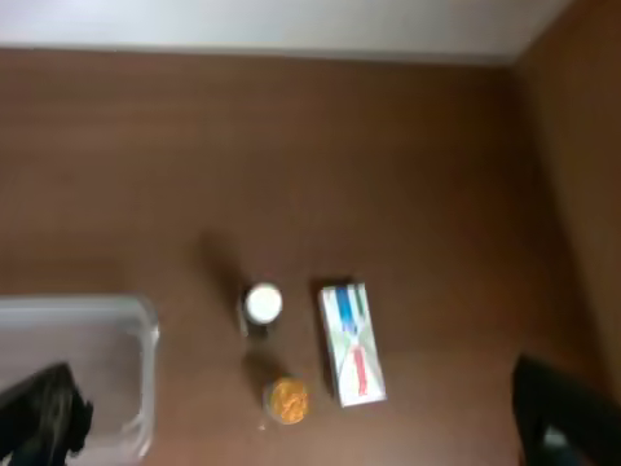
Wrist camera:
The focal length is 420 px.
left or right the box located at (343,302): Right
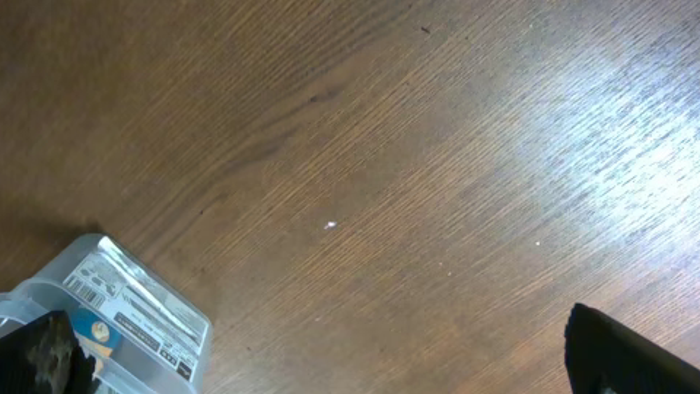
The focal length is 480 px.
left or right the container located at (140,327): Left
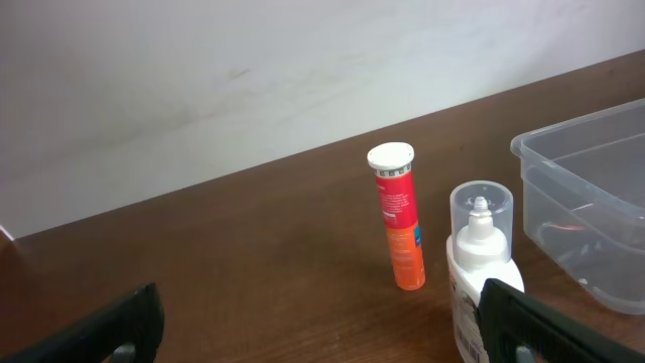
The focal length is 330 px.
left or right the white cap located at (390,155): Right
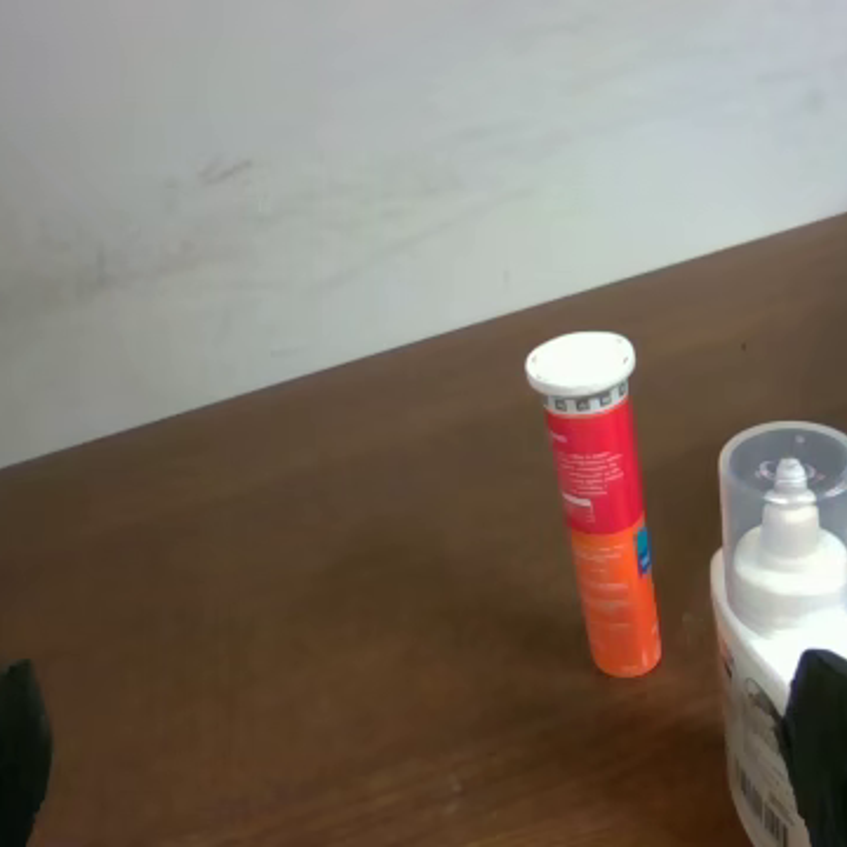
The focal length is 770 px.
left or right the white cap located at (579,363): Right
